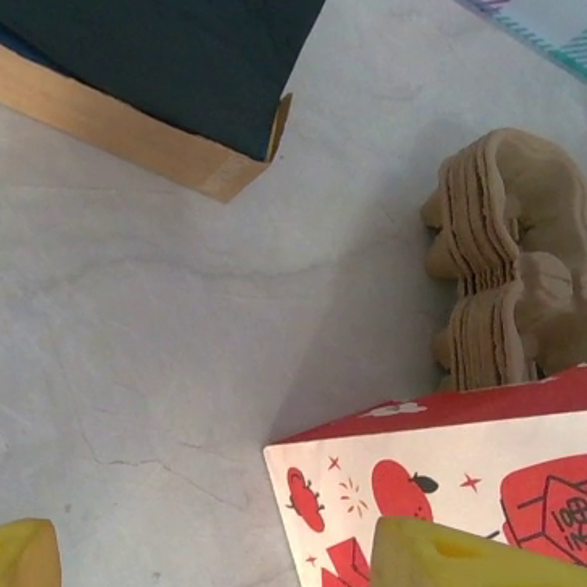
If the camera swivels sideways, in which direction, left or right, does the dark napkin near (183, 18) get centred before it is lost? Left.
Mirror this picture across its vertical midline: is the dark napkin near (183, 18) now right or left of centre? Right.
